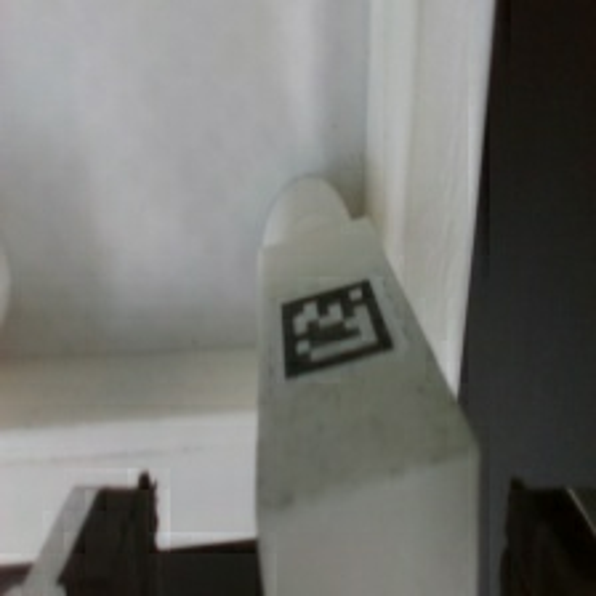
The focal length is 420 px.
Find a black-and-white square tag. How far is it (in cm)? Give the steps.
Pixel: (339, 325)
Opposite edges: (285, 341), (382, 313)
Size in the image = sqrt((382 - 285)^2 + (341 - 313)^2) = 101 px
Real size ≈ 2.1 cm
Depth = focal length * real size / size in the image = 420 * 2.1 / 101 = 8.7 cm
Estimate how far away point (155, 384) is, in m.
0.140
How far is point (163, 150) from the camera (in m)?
0.137
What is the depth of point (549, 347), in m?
0.172
